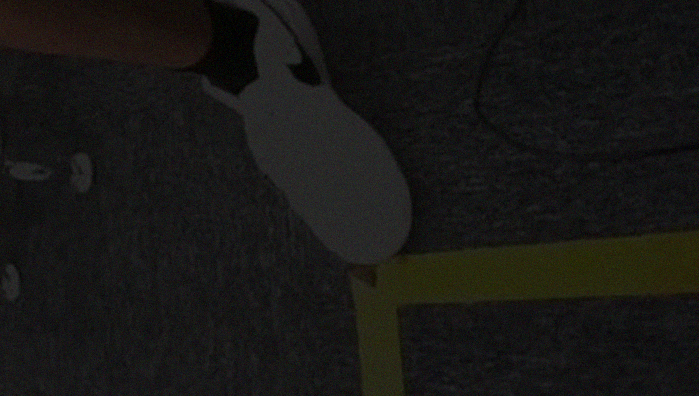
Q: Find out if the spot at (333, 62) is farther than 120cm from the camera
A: no
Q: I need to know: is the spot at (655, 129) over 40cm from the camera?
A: yes
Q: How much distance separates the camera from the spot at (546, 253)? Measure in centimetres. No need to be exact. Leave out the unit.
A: 64
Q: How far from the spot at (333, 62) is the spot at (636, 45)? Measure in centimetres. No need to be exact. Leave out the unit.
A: 27
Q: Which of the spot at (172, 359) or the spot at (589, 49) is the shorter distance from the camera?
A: spot at (589, 49)
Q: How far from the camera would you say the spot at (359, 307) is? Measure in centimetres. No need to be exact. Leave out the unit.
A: 75
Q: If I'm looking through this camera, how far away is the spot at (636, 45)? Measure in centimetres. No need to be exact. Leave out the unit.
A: 59
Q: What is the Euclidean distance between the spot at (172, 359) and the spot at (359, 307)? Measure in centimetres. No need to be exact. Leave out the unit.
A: 27
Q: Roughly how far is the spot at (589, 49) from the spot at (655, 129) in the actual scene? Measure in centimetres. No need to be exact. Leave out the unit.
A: 7
